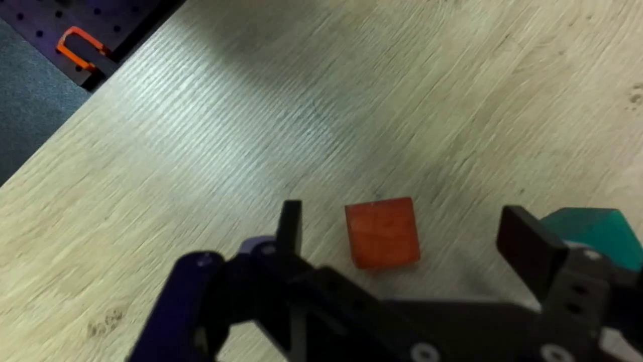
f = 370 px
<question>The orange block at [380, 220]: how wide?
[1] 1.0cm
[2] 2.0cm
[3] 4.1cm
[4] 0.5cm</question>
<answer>3</answer>
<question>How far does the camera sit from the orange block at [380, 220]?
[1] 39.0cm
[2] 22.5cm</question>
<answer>2</answer>
